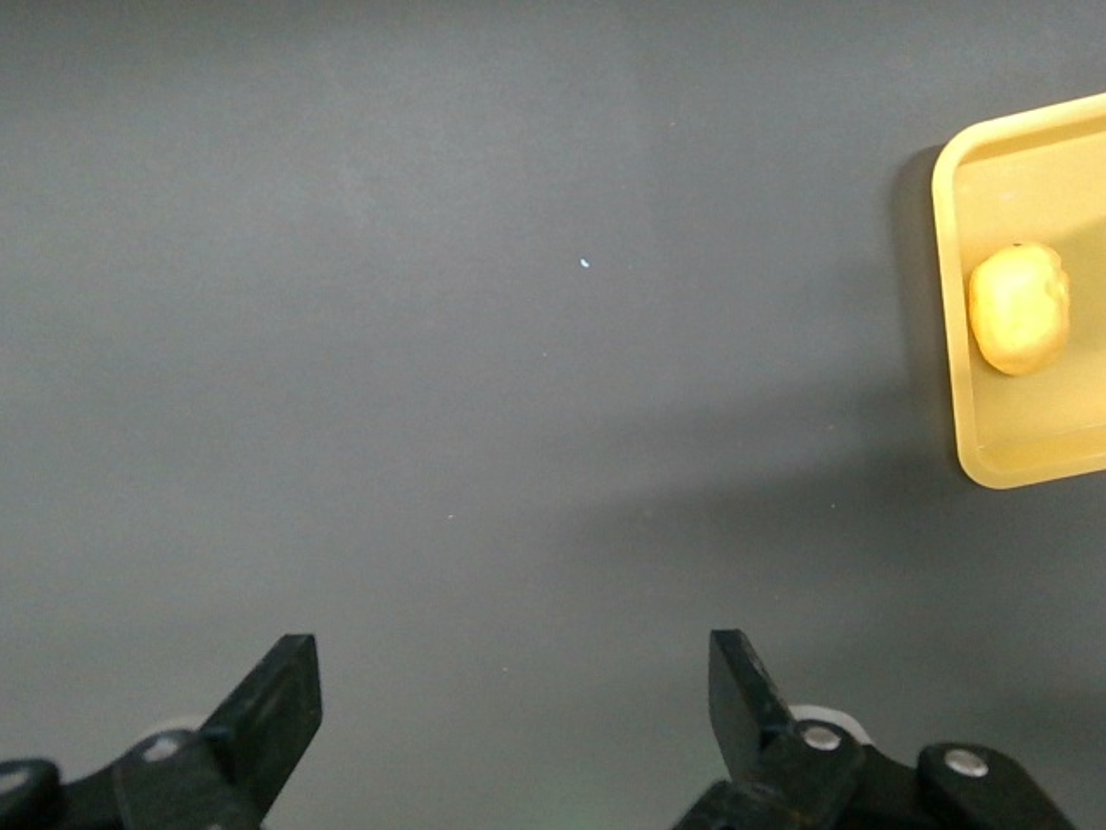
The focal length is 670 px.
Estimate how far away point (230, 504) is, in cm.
54.4
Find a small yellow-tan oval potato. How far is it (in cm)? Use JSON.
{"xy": [1020, 286], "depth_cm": 44.8}
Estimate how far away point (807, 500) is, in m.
0.534
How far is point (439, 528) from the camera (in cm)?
54.5
